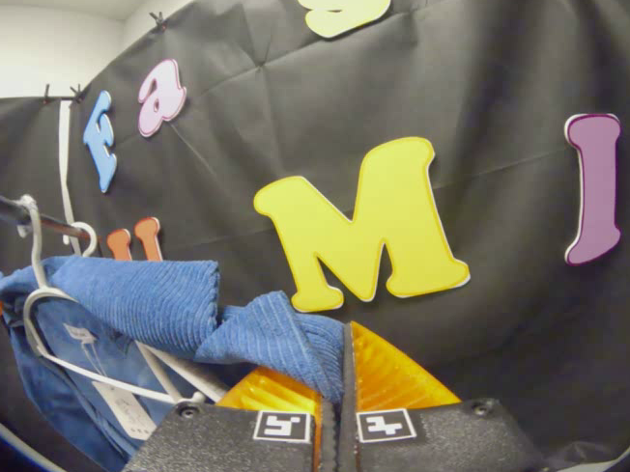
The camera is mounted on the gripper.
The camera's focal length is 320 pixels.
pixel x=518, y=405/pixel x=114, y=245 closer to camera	pixel x=518, y=405
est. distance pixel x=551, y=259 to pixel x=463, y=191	21cm
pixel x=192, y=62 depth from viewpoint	66cm
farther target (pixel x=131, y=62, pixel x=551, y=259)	pixel x=131, y=62
